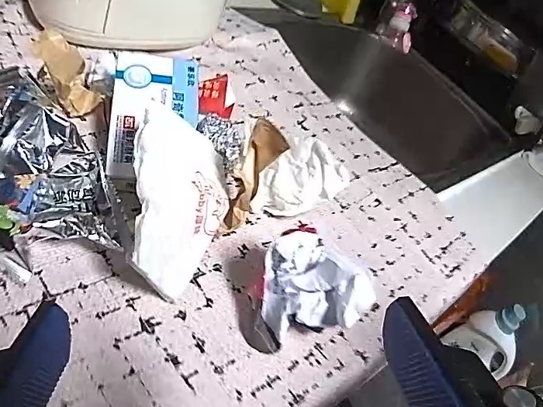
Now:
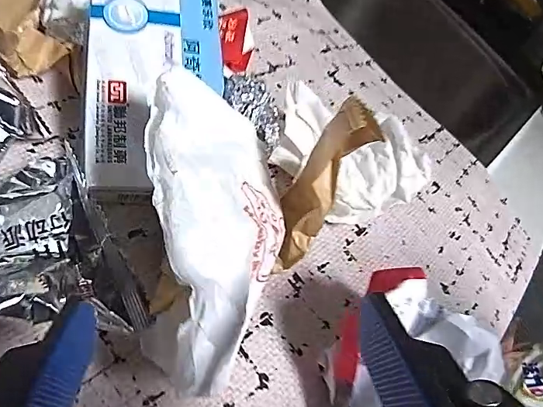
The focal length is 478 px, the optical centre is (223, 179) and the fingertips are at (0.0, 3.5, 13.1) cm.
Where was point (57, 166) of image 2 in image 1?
[90, 164]
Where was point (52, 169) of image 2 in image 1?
[86, 165]
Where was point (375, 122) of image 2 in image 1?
[282, 135]
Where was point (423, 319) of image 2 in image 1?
[313, 262]
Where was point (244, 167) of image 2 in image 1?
[196, 162]
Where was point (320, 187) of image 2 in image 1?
[246, 177]
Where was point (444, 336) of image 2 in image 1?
[323, 269]
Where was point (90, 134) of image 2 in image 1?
[111, 146]
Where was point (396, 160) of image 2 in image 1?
[321, 170]
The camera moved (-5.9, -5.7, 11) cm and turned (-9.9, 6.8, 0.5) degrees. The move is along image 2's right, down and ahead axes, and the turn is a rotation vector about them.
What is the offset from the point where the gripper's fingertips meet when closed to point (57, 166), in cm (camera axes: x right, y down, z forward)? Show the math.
In image 1: (90, 164)
Lens distortion: small
With the camera's turn undone = (90, 164) rotated by (9.9, -6.8, -0.5) degrees = (22, 79)
Parallax in y = 79 - 166 = -87 px
Pixels from centre = 79 - 179 = -100 px
Depth = (focal length * move down - pixels from centre * move ahead) / parallax = (478 * (-5.7) - (-100) * 11) / (-87) = (-2724.6 - (-1100)) / (-87) = -1624.6 / (-87) = 18.7 cm
Right of the camera ~ -6.7 cm
Down from the camera ~ -0.5 cm
Offset = (right, down, depth) - fingertips = (-6.7, -0.5, 18.7) - (0.0, 3.5, 13.1) = (-6.7, -4.0, 5.6) cm
Between the fingers? no
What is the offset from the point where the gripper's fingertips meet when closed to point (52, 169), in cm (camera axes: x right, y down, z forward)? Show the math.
In image 1: (86, 165)
Lens distortion: small
With the camera's turn undone = (86, 165) rotated by (9.9, -6.8, -0.5) degrees = (18, 80)
Parallax in y = 80 - 169 = -89 px
Pixels from centre = 80 - 179 = -99 px
Depth = (focal length * move down - pixels from centre * move ahead) / parallax = (478 * (-5.7) - (-99) * 11) / (-89) = (-2724.6 - (-1089)) / (-89) = -1635.6 / (-89) = 18.4 cm
Right of the camera ~ -6.9 cm
Down from the camera ~ -0.4 cm
Offset = (right, down, depth) - fingertips = (-6.9, -0.4, 18.4) - (0.0, 3.5, 13.1) = (-6.9, -3.9, 5.3) cm
Between the fingers? no
